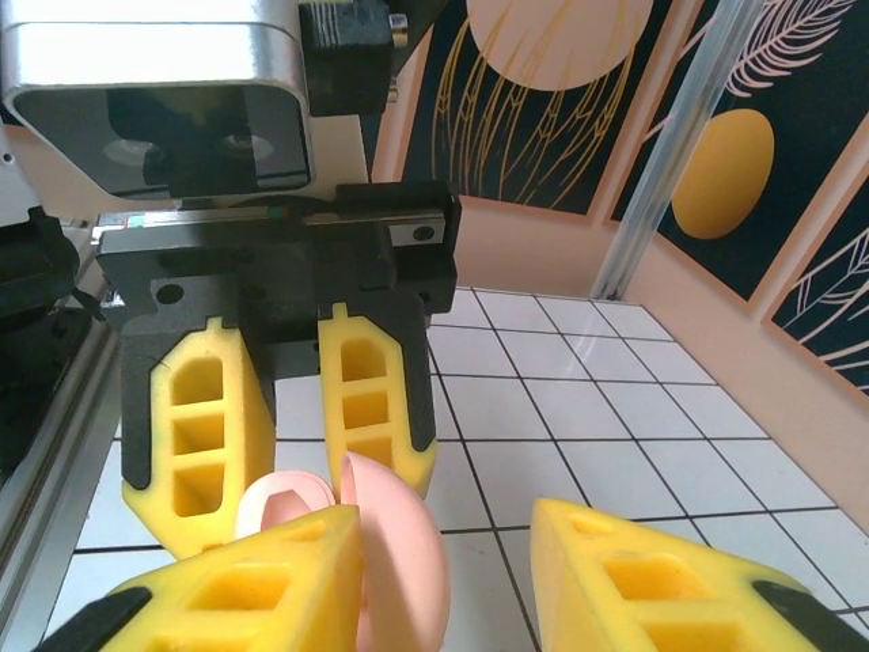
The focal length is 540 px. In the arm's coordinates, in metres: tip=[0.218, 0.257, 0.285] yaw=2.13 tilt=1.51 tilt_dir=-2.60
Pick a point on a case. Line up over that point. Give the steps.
Case: pixel (401, 556)
Going straight down, the gripper lands at: (439, 544)
Gap right in the picture ≈ -0.007 m
Gap up in the picture ≈ -0.003 m
Picture right, in the arm's axes = (cos(yaw), sin(yaw)) = (cos(2.13), sin(2.13)) = (-0.531, 0.848)
Picture up, in the arm's axes = (-sin(yaw), cos(yaw)) = (-0.848, -0.531)
Move = gap right * picture right + gap up * picture up = -0.007 * (-0.531, 0.848) + (-0.003) * (-0.848, -0.531) = (0.006, -0.004) m
New position = tip + move = (0.218, 0.257) + (0.006, -0.004) = (0.224, 0.253) m
Distance to move = sqrt(0.006^2 + (-0.004)^2) = 0.007 m
Already lined up (within 0.02 m)? 0.007 < 0.02, so yes
